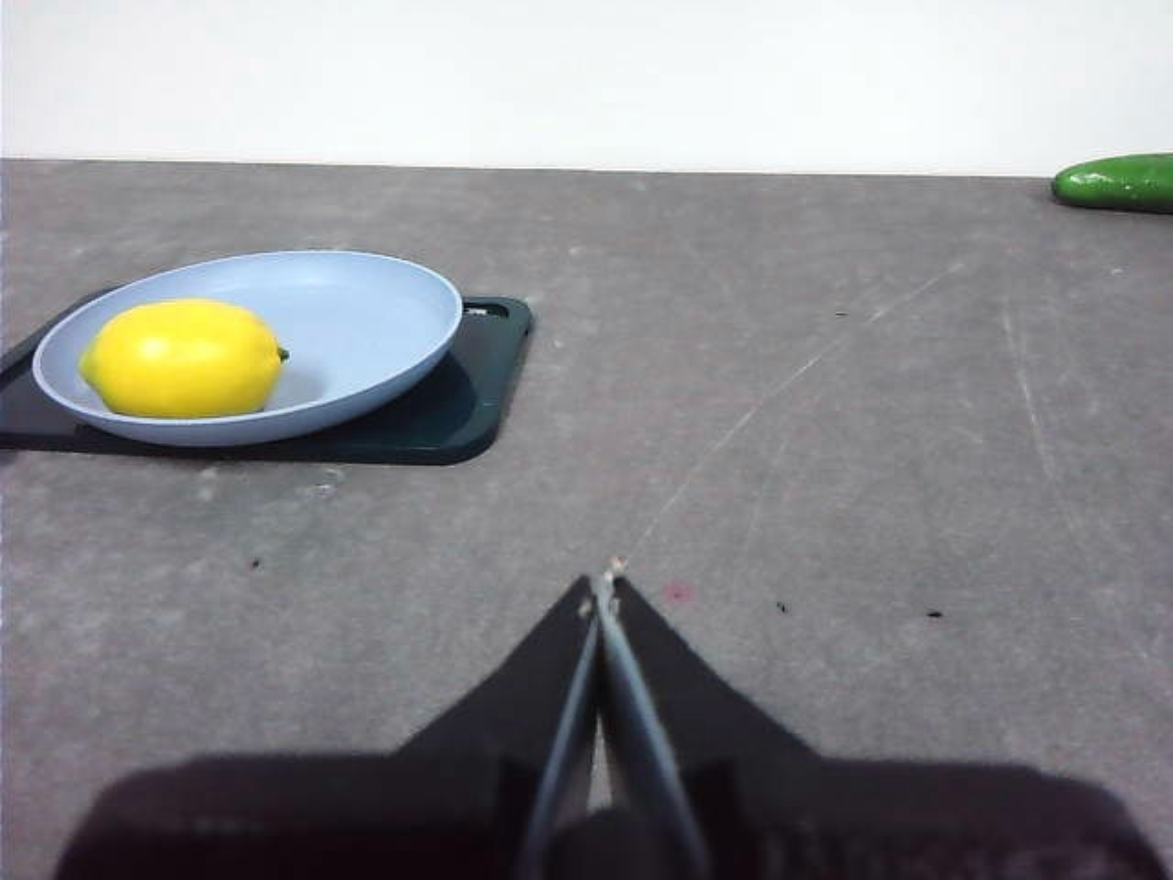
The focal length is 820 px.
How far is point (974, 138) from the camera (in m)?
0.70
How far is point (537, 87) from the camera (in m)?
0.70
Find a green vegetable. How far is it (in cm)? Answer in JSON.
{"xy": [1122, 182], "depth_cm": 61.7}
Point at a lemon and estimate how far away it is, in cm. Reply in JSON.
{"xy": [176, 358], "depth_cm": 33.7}
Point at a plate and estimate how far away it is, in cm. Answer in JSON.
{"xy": [363, 321], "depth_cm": 45.8}
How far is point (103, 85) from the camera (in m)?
0.72
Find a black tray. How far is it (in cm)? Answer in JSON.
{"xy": [446, 420], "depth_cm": 38.3}
